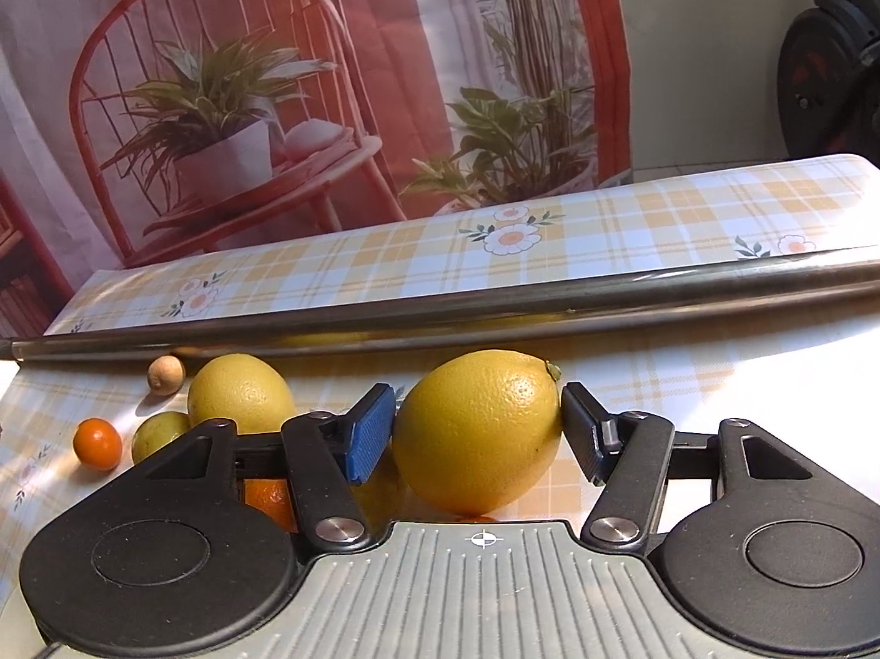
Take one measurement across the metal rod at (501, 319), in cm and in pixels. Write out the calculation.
Physical size ≈ 2.6 cm
Edge pixels: (498, 287), (504, 340)
Size in pixels = √((504 − 498)² + (340 − 287)²) = 53 px
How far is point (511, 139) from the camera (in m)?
0.757
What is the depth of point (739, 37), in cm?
96.5
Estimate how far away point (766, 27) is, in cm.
93.1
